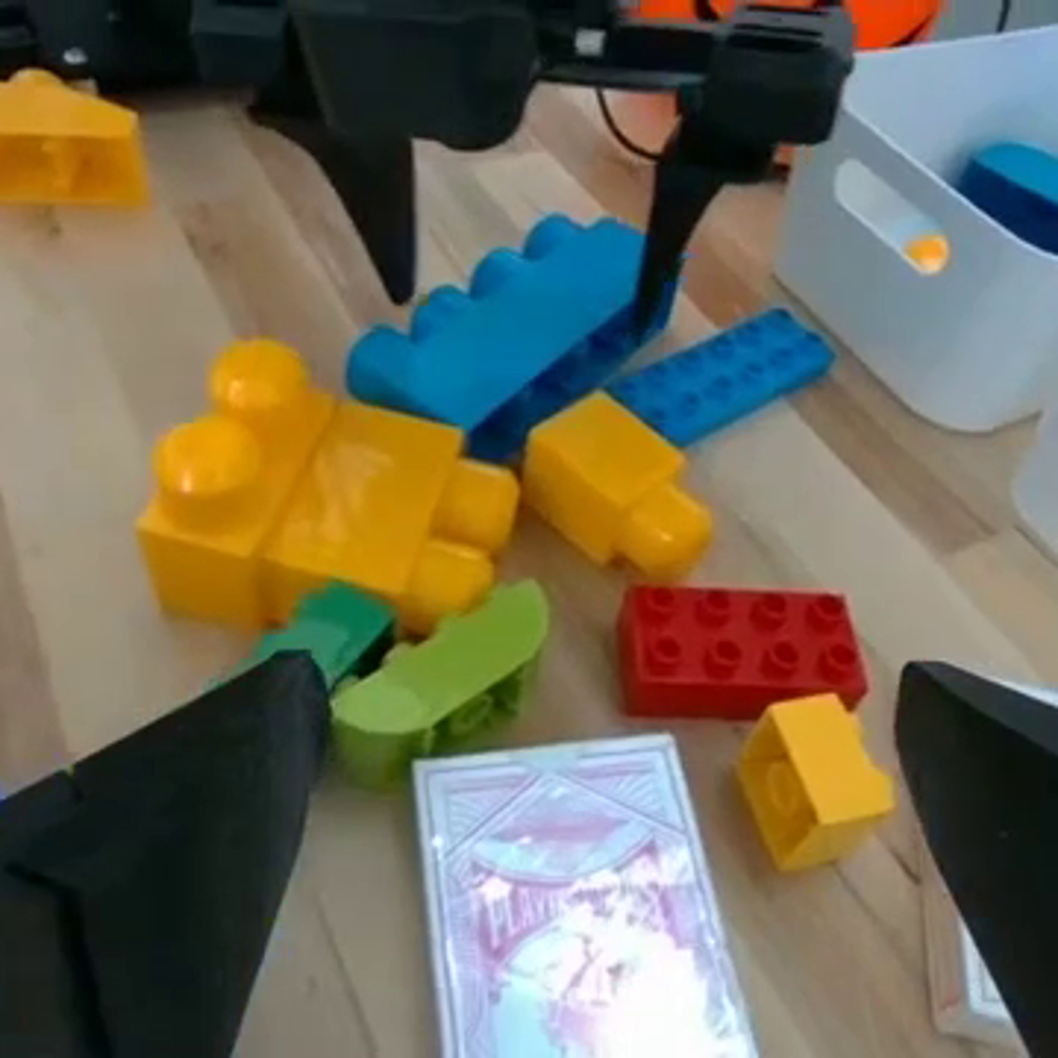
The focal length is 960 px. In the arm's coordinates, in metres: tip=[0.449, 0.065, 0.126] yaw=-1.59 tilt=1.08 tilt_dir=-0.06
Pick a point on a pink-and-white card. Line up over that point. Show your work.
Pink-and-white card: at (577, 936)
Where the gripper would land: (525, 999)
Gap right in the image ≈ 0.011 m
Gap up in the image ≈ 0.013 m
Image right, in the arm's axes = (cos(yaw), sin(yaw)) = (cos(-1.59), sin(-1.59)) = (-0.019, -1.000)
Image up, in the arm's axes = (-sin(yaw), cos(yaw)) = (1.000, -0.019)
Move = gap right × image right + gap up × image up = 0.011 × (-0.019, -1.000) + 0.013 × (1.000, -0.019) = (0.013, -0.011) m
Goal = tip + move = (0.449, 0.065) + (0.013, -0.011) = (0.462, 0.054) m
Distance to move = √(0.013² + (-0.011)²) = 0.017 m
Lined up to begin with (within 0.02 m)? 0.017 < 0.02, so yes
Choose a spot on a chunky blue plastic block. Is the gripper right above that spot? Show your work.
Chunky blue plastic block: at (695, 392)
Where the gripper would land: (525, 999)
Gap right in the image ≈ 0.058 m
Gap up in the image ≈ 0.199 m
Image right, in the arm's axes = (cos(yaw), sin(yaw)) = (cos(-1.59), sin(-1.59)) = (-0.019, -1.000)
Image up, in the arm's axes = (-sin(yaw), cos(yaw)) = (1.000, -0.019)
Move = gap right × image right + gap up × image up = 0.058 × (-0.019, -1.000) + 0.199 × (1.000, -0.019) = (0.198, -0.062) m
Goal = tip + move = (0.449, 0.065) + (0.198, -0.062) = (0.647, 0.003) m
Distance to move = √(0.198² + (-0.062)²) = 0.207 m
Lined up (within 0.02 m)? 0.207 ≥ 0.02, so no
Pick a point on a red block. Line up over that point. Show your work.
Red block: at (730, 650)
Where the gripper would land: (525, 999)
Gap right in the image ≈ 0.054 m
Gap up in the image ≈ 0.089 m
Image right, in the arm's axes = (cos(yaw), sin(yaw)) = (cos(-1.59), sin(-1.59)) = (-0.019, -1.000)
Image up, in the arm's axes = (-sin(yaw), cos(yaw)) = (1.000, -0.019)
Move = gap right × image right + gap up × image up = 0.054 × (-0.019, -1.000) + 0.089 × (1.000, -0.019) = (0.088, -0.056) m
Goal = tip + move = (0.449, 0.065) + (0.088, -0.056) = (0.537, 0.009) m
Distance to move = √(0.088² + (-0.056)²) = 0.104 m
Lined up to begin with (within 0.02 m)? 0.104 ≥ 0.02, so no
